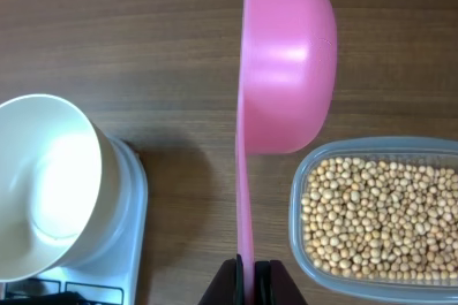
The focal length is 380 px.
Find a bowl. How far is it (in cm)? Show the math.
Position in the image: (411, 151)
Endpoints: (404, 137), (404, 303)
Size in the image = 303 - 137 = 166 px
Physical size ~ 12.1 cm
Distance = focal length * physical size / size in the image = 380 * 12.1 / 166 = 27.7 cm
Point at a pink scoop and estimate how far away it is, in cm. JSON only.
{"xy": [290, 44], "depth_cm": 11.5}
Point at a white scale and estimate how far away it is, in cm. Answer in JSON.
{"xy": [103, 277], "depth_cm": 36.8}
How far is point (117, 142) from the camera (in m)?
0.404
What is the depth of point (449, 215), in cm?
30.2
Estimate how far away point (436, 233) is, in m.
0.298
